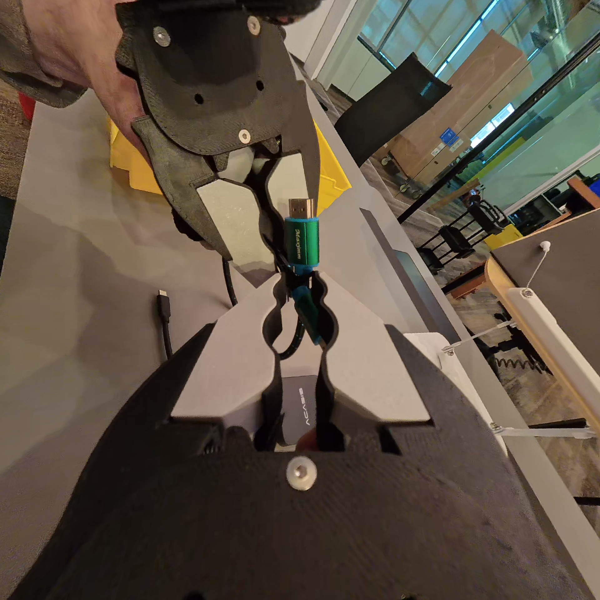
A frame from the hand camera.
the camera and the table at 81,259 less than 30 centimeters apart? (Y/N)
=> Y
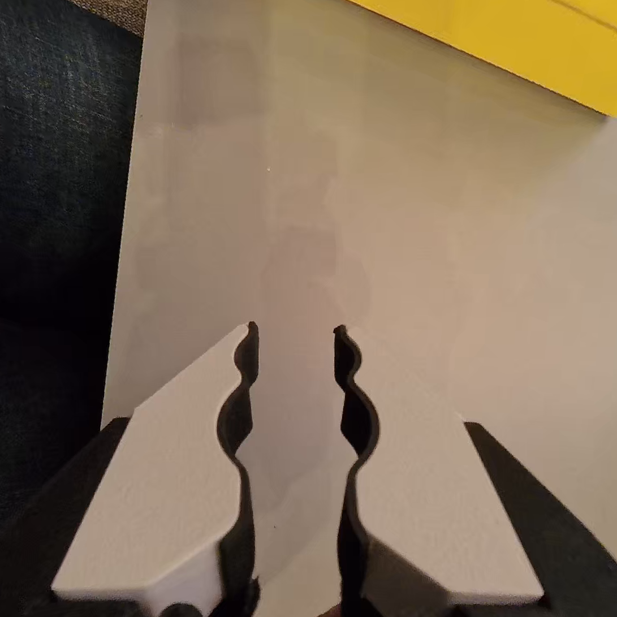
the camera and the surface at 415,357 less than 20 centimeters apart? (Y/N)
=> N
